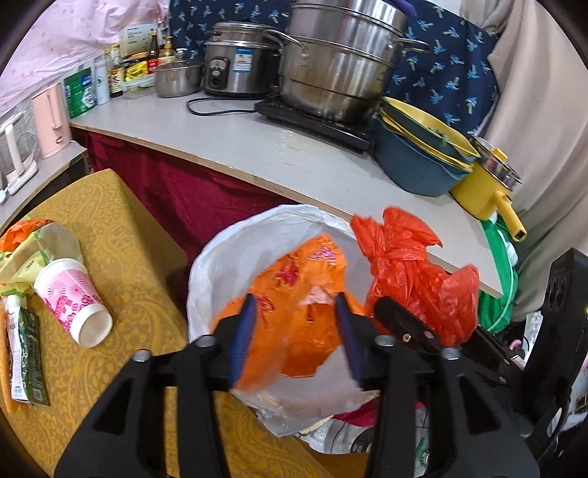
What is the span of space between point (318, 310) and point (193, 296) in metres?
0.131

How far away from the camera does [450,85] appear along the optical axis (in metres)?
0.451

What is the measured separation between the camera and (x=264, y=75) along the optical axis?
1.823 ft

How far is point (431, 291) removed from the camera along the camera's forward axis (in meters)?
0.128

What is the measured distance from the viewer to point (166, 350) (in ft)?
0.563

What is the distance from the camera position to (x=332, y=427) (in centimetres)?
66.6

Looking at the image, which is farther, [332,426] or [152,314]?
[332,426]

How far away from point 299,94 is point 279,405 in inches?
20.77

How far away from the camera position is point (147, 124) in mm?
409

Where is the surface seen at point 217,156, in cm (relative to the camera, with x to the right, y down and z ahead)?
(-12.9, -13.6, 34.4)

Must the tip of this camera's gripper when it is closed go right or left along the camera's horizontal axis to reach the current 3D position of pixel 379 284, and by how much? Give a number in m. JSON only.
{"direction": "right", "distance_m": 0.058}

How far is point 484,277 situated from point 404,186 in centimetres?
23.7

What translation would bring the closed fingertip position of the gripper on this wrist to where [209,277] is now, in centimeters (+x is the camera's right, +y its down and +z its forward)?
(-8.6, 0.4, 8.4)

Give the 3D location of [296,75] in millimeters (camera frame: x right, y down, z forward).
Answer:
(2, -342, 386)

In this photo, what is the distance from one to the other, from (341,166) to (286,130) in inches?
6.46

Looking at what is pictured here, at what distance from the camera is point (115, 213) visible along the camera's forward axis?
26.3cm

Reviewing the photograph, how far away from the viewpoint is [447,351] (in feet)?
0.212

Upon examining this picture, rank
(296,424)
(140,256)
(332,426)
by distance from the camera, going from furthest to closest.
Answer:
1. (332,426)
2. (140,256)
3. (296,424)

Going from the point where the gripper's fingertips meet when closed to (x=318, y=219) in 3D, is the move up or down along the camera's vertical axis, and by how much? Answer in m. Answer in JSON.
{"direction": "up", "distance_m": 0.061}

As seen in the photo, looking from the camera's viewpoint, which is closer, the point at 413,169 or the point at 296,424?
the point at 296,424

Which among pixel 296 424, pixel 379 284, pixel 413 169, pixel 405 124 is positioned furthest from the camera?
pixel 413 169

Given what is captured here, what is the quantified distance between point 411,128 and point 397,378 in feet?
1.284

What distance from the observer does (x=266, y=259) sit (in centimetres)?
33.8

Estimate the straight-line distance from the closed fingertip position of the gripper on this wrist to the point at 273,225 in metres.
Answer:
0.173

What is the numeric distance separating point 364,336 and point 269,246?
0.250m

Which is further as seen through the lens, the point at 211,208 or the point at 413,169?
the point at 211,208

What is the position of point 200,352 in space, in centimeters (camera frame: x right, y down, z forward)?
(-3.4, 4.1, 6.8)
